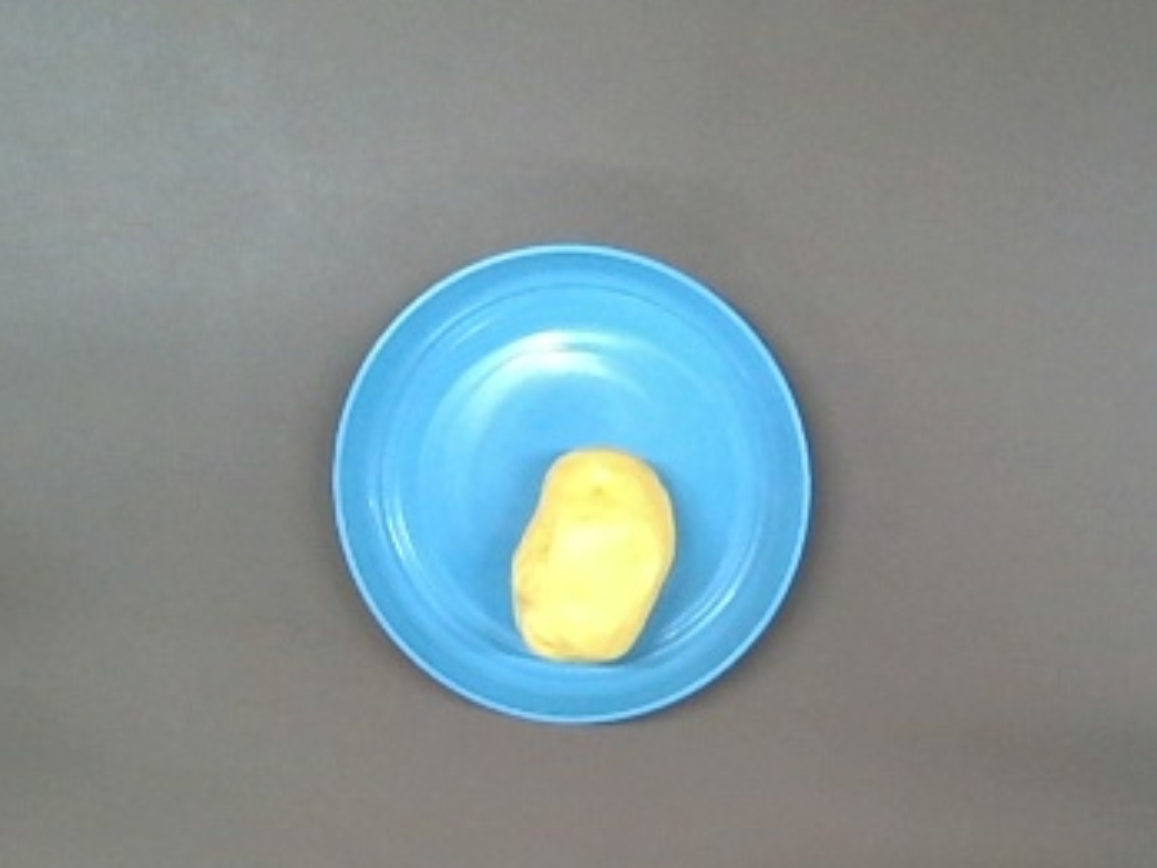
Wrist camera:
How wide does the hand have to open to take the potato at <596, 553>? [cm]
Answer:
5.8
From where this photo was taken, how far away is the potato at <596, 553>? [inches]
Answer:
20.1
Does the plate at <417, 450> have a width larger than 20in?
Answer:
No.
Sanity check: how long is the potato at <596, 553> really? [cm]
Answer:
8.9
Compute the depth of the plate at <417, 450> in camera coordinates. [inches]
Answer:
21.3
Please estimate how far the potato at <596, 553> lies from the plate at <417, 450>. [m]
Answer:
0.095
